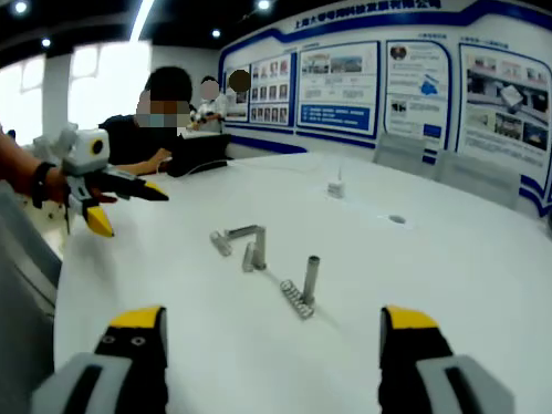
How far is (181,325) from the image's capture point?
0.192 metres

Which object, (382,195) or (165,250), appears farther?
(382,195)

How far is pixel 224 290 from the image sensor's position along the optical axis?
0.248 metres

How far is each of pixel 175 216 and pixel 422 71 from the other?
2.244 meters

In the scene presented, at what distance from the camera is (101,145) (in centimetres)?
26.3

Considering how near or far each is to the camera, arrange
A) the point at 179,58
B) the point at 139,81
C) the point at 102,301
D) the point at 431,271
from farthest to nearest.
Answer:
1. the point at 179,58
2. the point at 139,81
3. the point at 431,271
4. the point at 102,301

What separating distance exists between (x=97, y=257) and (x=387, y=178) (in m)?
0.875

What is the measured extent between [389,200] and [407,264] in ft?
0.979

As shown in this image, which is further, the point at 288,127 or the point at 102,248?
the point at 288,127

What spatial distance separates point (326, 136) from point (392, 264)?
254.0 centimetres

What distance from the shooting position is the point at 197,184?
0.615 meters

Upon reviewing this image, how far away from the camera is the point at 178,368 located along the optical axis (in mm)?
147

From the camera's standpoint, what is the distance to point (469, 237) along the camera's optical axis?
14.53 inches

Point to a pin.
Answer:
(312, 276)

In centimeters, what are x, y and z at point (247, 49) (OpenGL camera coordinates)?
(-50.6, 277.9, -339.8)

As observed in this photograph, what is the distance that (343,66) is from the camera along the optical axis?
2.164 meters

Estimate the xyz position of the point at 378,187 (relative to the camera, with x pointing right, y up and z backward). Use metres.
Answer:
(0.318, 0.058, -0.667)

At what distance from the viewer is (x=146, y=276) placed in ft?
0.830
